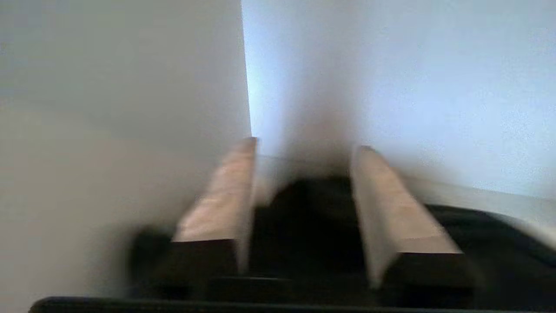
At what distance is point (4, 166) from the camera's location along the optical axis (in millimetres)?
177

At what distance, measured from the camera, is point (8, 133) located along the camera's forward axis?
0.177 meters
